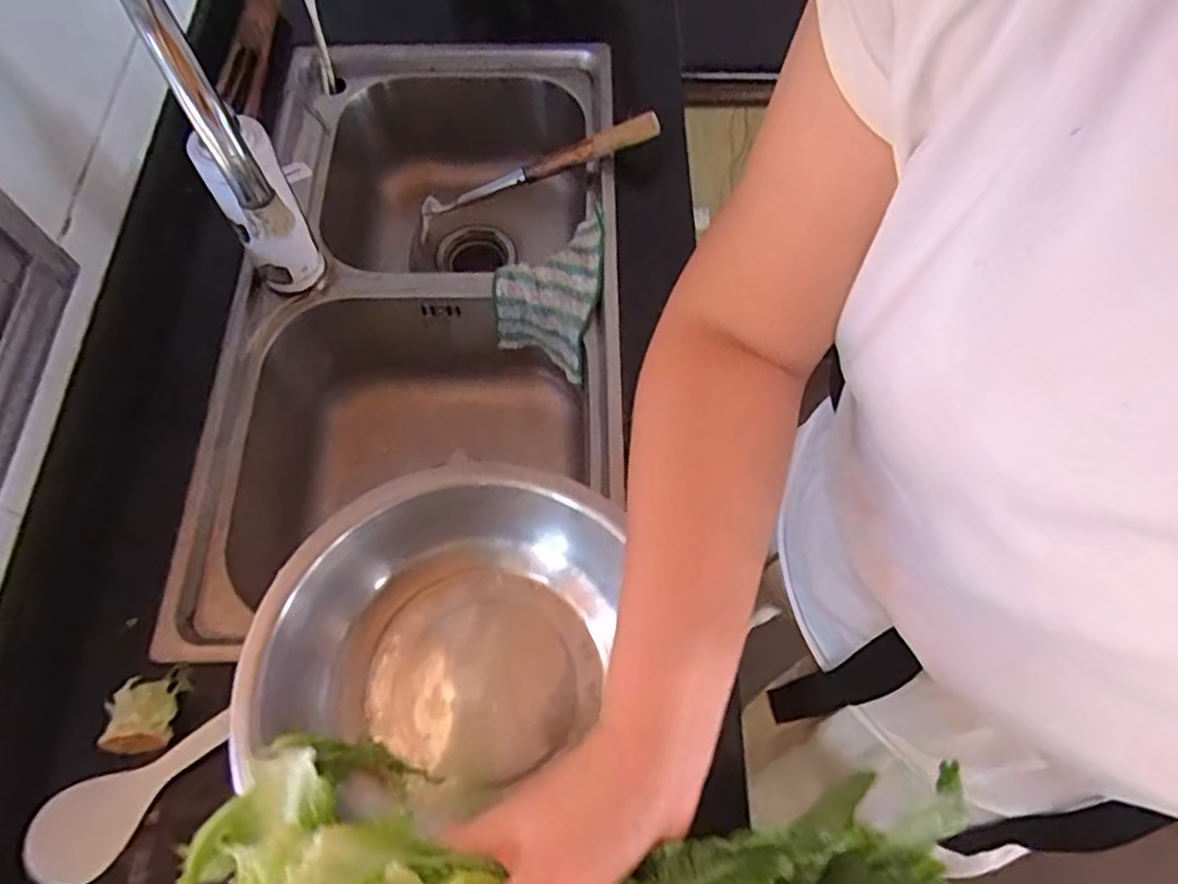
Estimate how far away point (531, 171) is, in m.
0.819
